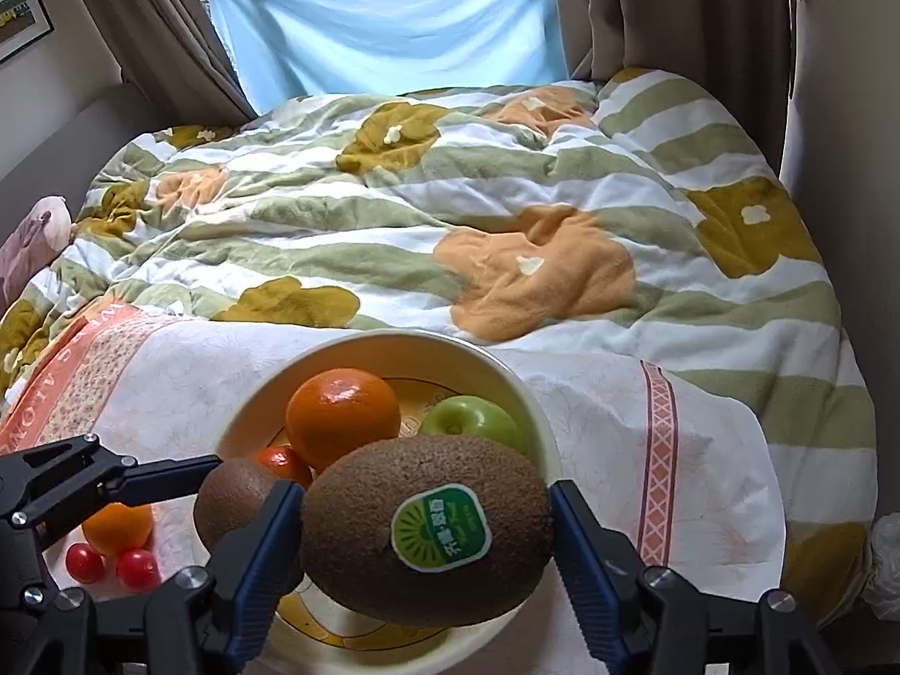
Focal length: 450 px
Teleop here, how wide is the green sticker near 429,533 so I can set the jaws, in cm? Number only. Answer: 2.1
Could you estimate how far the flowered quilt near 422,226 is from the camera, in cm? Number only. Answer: 67.2
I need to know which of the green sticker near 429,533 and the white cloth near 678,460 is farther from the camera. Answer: white cloth
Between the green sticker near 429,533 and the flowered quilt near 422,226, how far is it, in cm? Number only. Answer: 63.9
